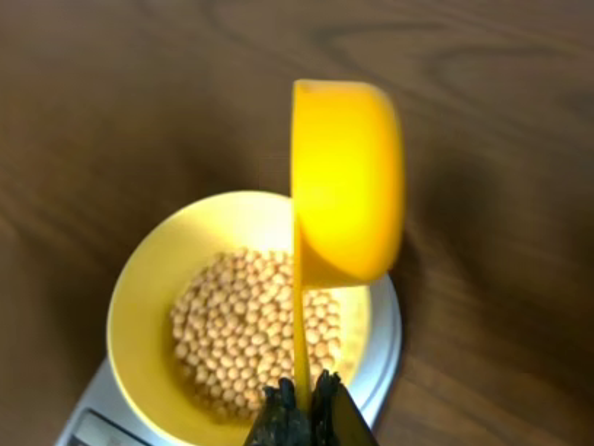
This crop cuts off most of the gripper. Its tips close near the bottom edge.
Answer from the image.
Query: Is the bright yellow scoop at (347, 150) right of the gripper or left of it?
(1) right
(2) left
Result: 1
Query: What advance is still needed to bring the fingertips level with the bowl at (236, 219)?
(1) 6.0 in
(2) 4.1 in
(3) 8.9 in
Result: 1
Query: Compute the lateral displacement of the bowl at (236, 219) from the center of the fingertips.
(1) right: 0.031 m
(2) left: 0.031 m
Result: 2
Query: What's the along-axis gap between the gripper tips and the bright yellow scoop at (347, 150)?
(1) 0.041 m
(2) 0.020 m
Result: 1
